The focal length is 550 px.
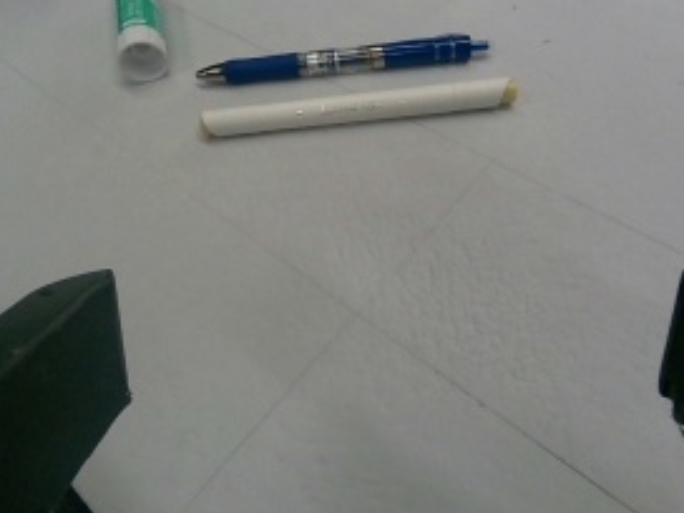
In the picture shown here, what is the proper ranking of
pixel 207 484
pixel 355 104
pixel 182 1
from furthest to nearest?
pixel 182 1
pixel 355 104
pixel 207 484

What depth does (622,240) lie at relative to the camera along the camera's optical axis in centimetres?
20.6

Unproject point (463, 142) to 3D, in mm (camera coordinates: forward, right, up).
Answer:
(242, 54, 51)

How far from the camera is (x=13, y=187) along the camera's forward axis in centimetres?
26.3

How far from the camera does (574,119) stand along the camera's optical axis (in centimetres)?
24.1

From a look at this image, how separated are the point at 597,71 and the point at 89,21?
0.290 metres

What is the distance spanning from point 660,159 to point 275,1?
22.3cm

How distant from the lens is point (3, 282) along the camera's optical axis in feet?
0.765

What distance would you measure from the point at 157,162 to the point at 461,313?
0.521 feet

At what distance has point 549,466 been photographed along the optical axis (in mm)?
168

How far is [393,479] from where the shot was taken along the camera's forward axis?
172mm

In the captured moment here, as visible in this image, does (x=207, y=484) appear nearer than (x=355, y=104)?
Yes

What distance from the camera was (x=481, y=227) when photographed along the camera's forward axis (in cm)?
21.7

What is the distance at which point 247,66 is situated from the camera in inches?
10.82

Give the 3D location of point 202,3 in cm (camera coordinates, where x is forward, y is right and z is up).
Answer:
(32.6, -8.4, 15.2)

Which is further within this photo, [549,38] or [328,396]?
[549,38]

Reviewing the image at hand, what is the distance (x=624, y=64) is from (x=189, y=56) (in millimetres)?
222

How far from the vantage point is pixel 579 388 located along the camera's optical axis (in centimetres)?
17.9

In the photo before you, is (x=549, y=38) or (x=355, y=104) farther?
(x=549, y=38)

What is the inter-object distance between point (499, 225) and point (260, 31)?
0.179m

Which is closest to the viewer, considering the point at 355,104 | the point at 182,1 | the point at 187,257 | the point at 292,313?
the point at 292,313

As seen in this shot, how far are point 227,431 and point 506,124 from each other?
174mm

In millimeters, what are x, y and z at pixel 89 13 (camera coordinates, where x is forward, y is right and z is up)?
(336, -156, 150)
